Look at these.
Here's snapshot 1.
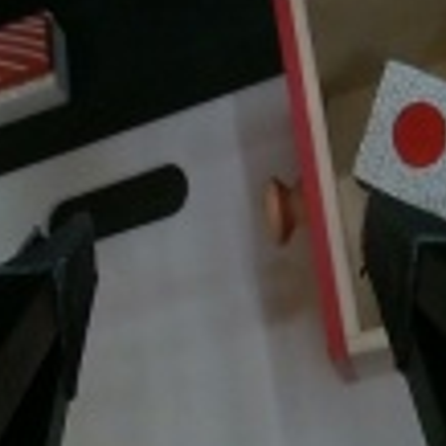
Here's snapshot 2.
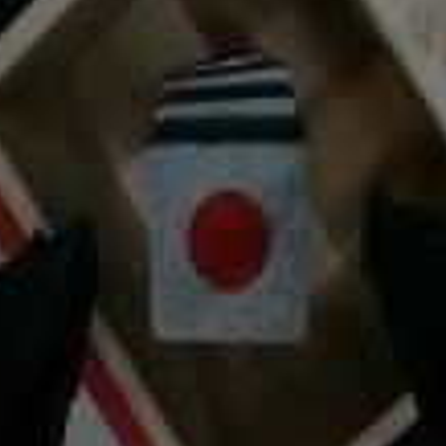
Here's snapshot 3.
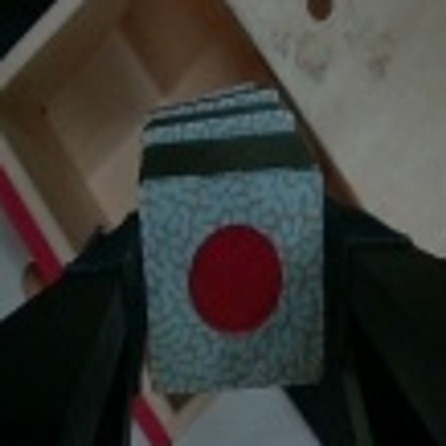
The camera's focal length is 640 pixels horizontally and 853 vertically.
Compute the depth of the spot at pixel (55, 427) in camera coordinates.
0.074 metres
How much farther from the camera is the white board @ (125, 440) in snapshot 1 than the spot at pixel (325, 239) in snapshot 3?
0.212 metres
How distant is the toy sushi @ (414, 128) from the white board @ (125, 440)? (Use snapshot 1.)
0.191 metres
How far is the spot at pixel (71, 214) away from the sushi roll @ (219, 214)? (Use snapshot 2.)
0.047 metres
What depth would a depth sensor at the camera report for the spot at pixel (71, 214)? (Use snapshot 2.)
0.173 metres
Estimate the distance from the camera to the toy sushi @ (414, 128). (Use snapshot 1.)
0.251 metres
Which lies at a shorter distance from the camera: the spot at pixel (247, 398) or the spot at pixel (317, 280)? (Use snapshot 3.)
The spot at pixel (317, 280)
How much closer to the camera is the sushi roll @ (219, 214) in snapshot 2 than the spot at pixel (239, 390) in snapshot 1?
0.186 metres
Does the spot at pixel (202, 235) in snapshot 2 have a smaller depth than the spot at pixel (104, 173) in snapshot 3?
Yep
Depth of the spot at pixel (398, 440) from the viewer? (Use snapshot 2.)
0.273 metres
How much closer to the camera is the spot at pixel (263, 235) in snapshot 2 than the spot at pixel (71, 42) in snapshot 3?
0.103 metres
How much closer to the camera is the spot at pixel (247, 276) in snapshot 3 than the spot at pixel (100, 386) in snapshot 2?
0.031 metres
